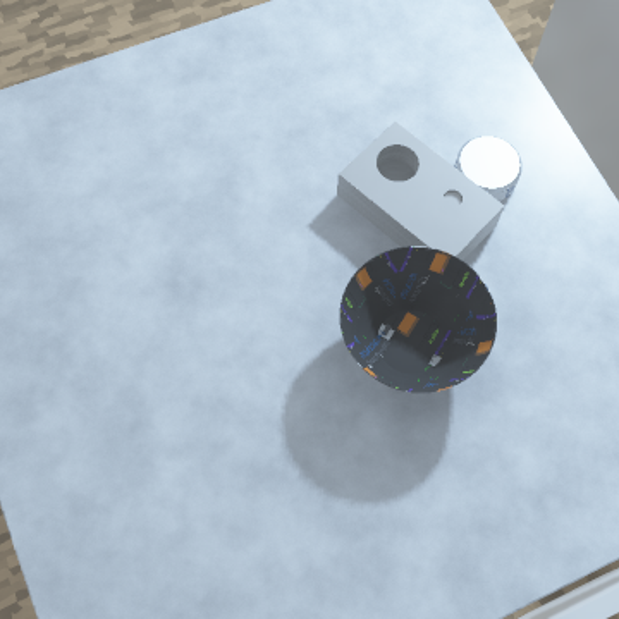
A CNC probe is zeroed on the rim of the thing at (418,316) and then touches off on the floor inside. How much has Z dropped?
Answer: 8 cm
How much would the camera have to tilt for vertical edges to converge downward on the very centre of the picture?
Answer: 23 deg
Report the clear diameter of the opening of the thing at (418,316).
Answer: 18 cm
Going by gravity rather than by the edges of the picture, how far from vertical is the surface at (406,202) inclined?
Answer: 90 deg
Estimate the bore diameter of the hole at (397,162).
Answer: 5 cm
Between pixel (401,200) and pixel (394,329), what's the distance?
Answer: 16 cm
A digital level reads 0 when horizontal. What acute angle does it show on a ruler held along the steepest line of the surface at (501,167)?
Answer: 0 deg
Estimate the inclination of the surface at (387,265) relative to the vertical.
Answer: 25 deg
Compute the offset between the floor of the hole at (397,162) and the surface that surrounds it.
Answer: 4 cm
